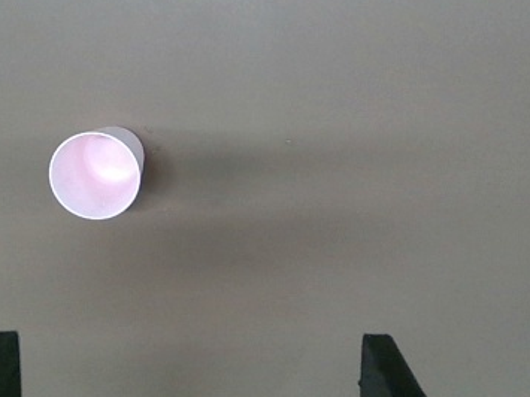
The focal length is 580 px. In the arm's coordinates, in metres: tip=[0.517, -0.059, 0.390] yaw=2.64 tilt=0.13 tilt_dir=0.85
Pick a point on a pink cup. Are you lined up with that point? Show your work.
Pink cup: at (97, 166)
Spot straight below the gripper: (230, 105)
Offset right in the image ≈ -0.130 m
Offset up in the image ≈ -0.056 m
Image right, in the arm's axes = (cos(yaw), sin(yaw)) = (cos(2.64), sin(2.64)) = (-0.877, 0.481)
Image up, in the arm's axes = (-sin(yaw), cos(yaw)) = (-0.481, -0.877)
Move = offset right × image right + offset up × image up = -0.130 × (-0.877, 0.481) + (-0.056) × (-0.481, -0.877) = (0.141, -0.013) m
Target = tip + move = (0.517, -0.059) + (0.141, -0.013) = (0.658, -0.072) m
Length of the move = √(0.141² + (-0.013)²) = 0.142 m
Lined up (within 0.02 m)? 0.142 ≥ 0.02, so no
